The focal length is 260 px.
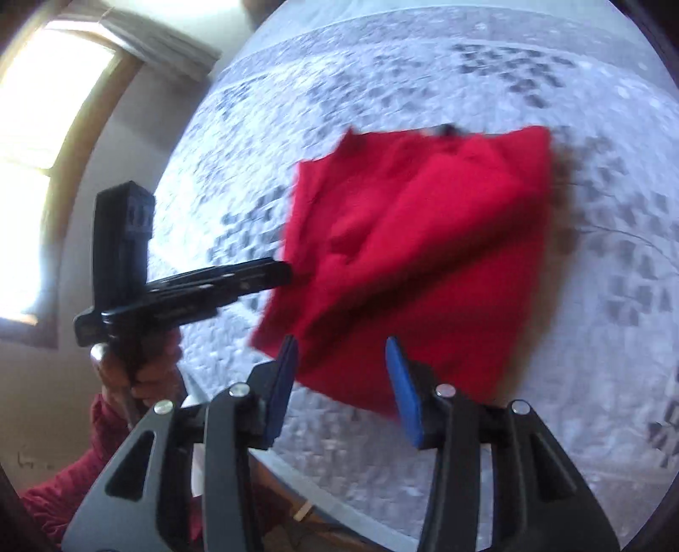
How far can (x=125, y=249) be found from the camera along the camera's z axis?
0.421 ft

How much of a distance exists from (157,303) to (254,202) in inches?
10.15

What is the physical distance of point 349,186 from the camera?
25.6cm

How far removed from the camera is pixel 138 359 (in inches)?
5.45

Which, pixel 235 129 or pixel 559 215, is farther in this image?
pixel 235 129

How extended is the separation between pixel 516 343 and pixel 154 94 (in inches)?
58.14

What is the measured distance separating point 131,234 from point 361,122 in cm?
29.3

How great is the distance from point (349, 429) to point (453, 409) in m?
0.191

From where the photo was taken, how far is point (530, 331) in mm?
162

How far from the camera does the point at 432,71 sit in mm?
258

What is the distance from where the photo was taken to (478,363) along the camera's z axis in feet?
0.537

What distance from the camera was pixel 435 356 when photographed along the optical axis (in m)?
0.179

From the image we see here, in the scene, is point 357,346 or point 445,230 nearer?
point 445,230

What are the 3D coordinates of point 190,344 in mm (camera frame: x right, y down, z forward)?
(-245, 105, 365)

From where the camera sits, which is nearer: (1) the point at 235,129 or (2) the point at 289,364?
(2) the point at 289,364

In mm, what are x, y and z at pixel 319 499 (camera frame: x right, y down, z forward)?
(-26, 266, 231)

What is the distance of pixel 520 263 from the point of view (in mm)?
153

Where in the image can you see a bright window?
(37, 140)
